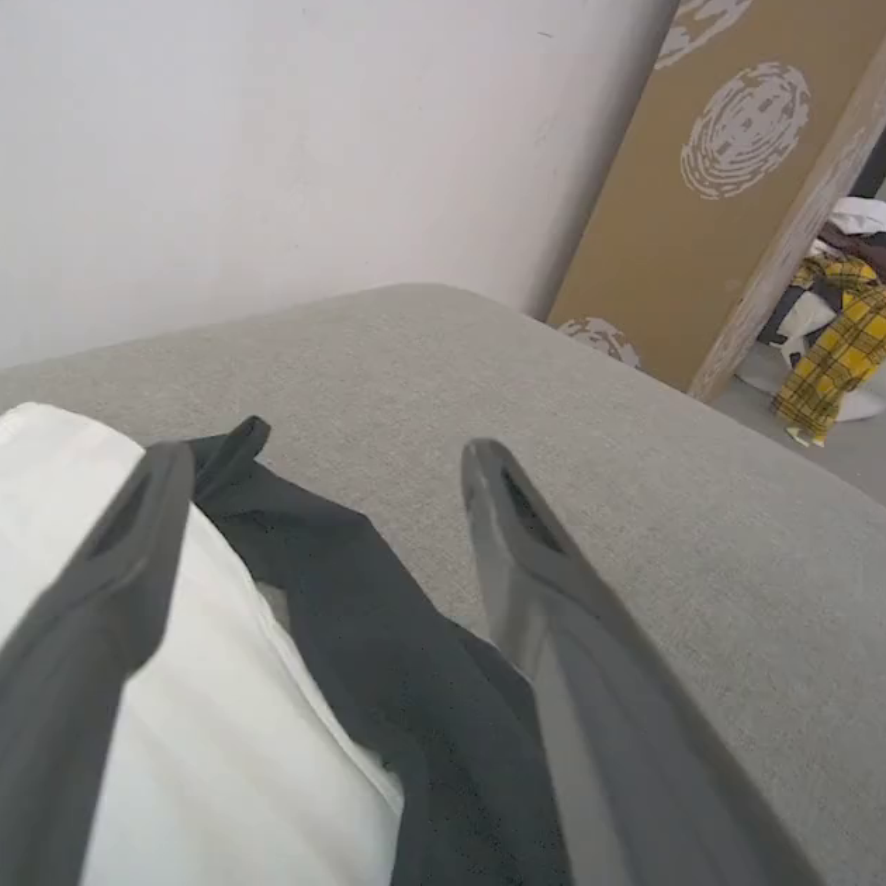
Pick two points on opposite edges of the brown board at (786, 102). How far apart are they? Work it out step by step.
True span ≈ 31.0 cm
Edges: (665, 38), (869, 147)
Span in pixels = √((869 − 665)² + (147 − 38)²) = 231 px
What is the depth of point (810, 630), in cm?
32.5
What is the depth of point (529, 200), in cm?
102.3
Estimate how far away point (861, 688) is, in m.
0.299
